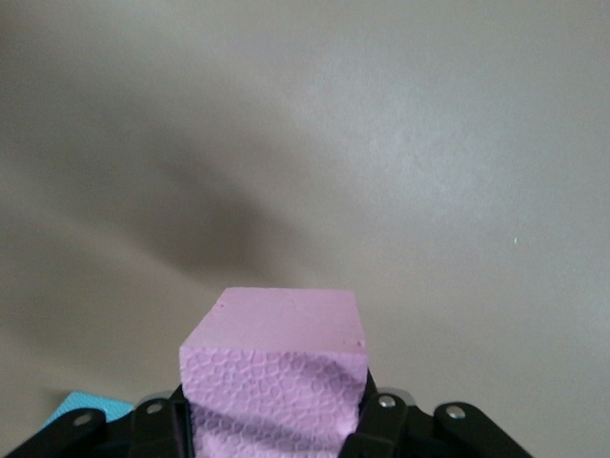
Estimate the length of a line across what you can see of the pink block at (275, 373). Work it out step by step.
Physical size ≈ 5.8 cm
Edges: (181, 373), (366, 373)
Size in pixels = 366 - 181 = 185 px
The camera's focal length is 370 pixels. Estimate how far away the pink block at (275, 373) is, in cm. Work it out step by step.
Depth = focal length * physical size / size in pixels = 370 * 5.8 / 185 = 11.6 cm
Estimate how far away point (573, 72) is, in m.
0.267
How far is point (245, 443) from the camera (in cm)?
11.8
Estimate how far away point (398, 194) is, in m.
0.291
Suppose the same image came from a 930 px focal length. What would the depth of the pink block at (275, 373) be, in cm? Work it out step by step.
Depth = focal length * physical size / size in pixels = 930 * 5.8 / 185 = 29.2 cm
